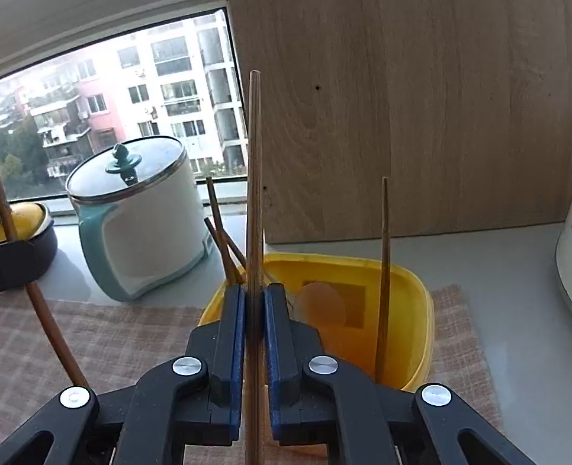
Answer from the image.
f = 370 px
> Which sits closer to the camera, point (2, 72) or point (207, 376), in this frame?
Point (207, 376), it seems.
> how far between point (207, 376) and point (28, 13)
It comes to 59.7cm.
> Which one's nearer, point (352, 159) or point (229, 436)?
It's point (229, 436).
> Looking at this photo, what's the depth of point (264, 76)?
Estimated at 40.1cm.
